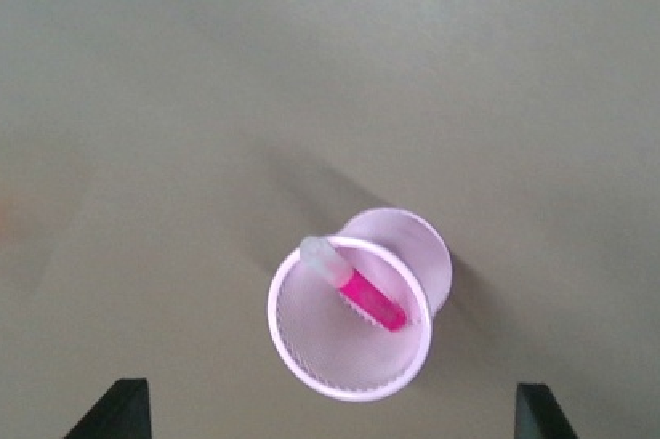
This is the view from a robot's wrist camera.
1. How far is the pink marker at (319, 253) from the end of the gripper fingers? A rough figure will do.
15 cm
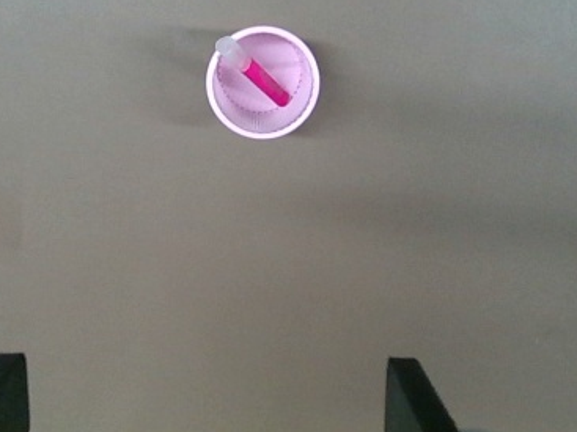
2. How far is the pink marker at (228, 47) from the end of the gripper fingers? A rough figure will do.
34 cm
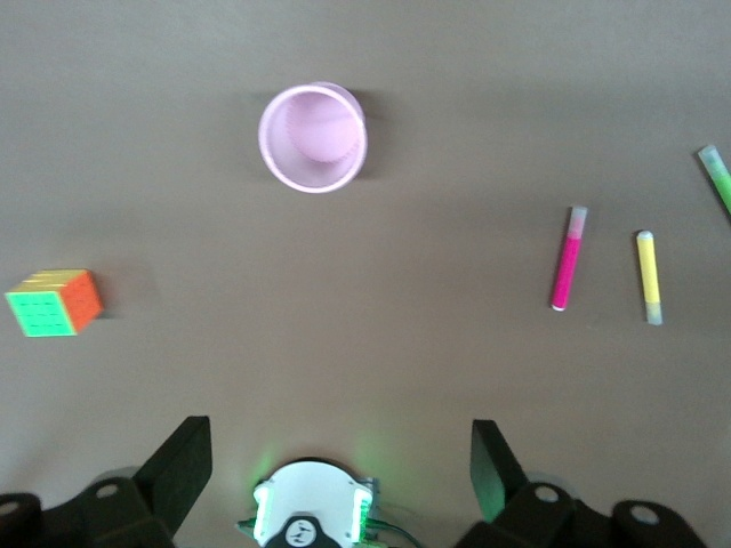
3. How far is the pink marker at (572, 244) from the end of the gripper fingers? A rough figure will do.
44 cm
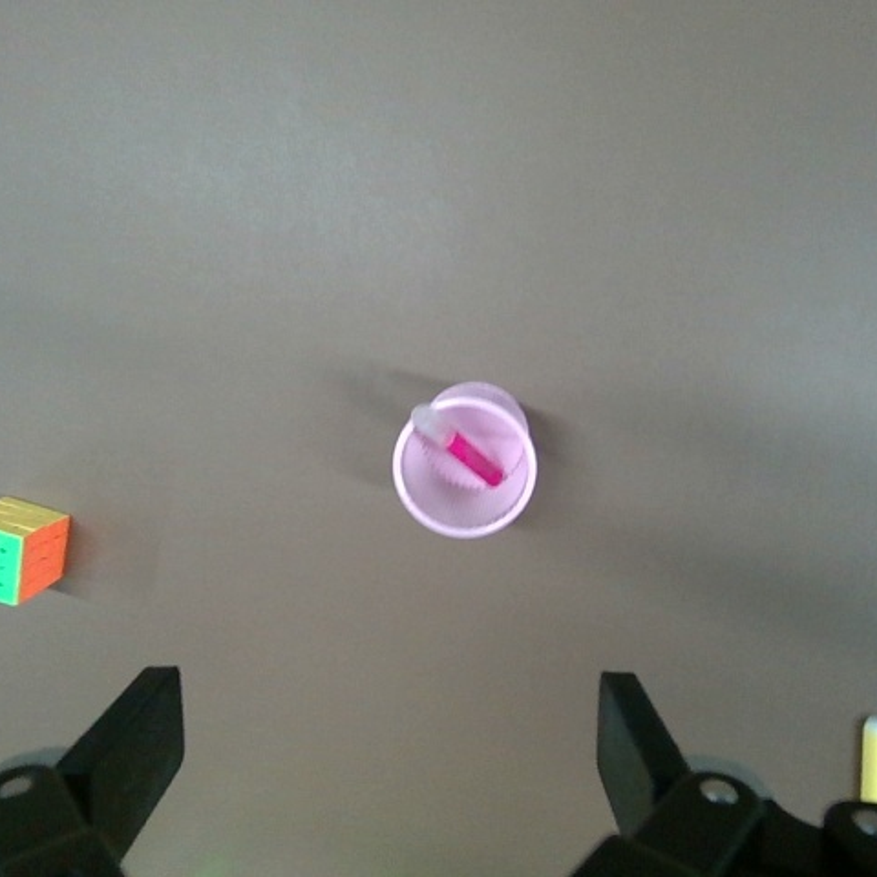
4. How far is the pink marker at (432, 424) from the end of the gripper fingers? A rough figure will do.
28 cm
